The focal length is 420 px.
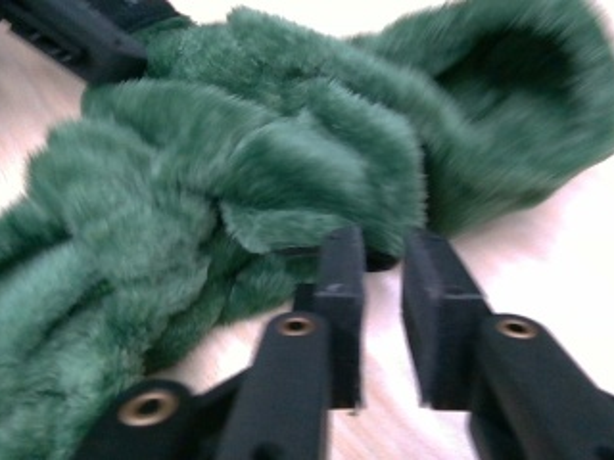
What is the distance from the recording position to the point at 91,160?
0.386 feet

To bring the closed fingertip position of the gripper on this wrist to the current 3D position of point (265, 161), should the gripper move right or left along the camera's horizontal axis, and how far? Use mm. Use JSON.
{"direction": "left", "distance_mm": 28}

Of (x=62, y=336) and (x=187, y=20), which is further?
(x=187, y=20)

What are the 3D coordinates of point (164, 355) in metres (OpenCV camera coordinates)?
(-0.040, 0.036, 0.122)

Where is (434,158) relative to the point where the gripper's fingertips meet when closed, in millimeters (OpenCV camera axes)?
(19, -27, 7)

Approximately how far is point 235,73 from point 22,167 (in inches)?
4.46

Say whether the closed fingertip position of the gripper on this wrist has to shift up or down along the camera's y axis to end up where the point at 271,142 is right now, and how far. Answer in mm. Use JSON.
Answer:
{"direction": "up", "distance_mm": 30}

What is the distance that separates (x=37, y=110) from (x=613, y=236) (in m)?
0.260

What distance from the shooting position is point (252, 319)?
0.135 m

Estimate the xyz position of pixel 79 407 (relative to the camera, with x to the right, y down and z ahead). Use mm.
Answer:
(-52, 41, 100)

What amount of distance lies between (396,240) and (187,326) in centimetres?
6.3

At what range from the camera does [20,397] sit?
4.06 inches

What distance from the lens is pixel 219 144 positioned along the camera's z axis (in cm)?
11.7

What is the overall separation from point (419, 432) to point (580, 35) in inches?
5.38

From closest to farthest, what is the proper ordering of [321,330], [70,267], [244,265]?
[321,330], [70,267], [244,265]

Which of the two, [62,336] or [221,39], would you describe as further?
[221,39]

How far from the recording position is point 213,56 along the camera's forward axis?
0.481 feet

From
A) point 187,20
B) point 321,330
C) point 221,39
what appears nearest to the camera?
point 321,330

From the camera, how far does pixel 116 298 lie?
0.103 m

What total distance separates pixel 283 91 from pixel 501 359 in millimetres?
108

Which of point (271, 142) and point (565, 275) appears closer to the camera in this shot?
point (271, 142)

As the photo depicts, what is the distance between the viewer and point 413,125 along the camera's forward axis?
0.380ft

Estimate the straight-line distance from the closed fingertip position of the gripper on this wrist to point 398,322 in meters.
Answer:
0.039

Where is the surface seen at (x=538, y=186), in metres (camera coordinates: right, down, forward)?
(0.076, -0.014, 0.131)

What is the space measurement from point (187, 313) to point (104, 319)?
0.072 ft

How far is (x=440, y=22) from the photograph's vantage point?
0.149 meters

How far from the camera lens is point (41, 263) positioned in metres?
0.104
